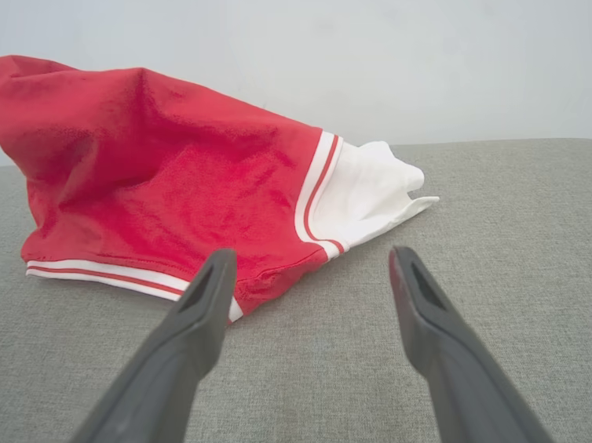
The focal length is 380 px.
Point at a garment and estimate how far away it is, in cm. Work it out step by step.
Pixel: (152, 156)
Opposite edges: (165, 298), (214, 91)
Apparent span = sqrt((214 - 165)^2 + (298 - 91)^2) = 213 px
Physical span ≈ 14.5 cm
Depth = focal length * physical span / apparent span = 380 * 14.5 / 213 = 25.9 cm
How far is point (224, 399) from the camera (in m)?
0.212
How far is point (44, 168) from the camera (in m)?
0.233
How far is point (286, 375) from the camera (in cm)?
22.0
